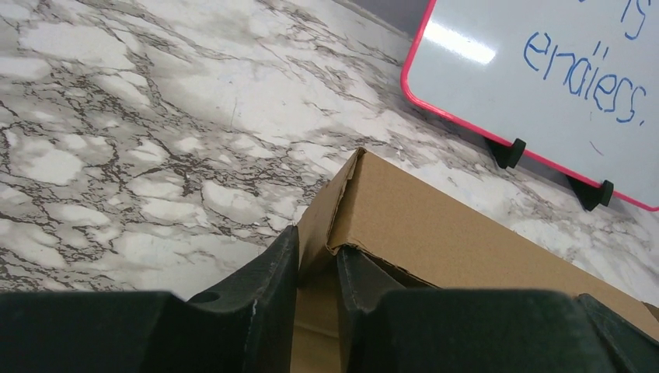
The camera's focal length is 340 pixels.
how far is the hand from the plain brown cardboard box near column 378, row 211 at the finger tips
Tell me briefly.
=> About 0.034 metres.
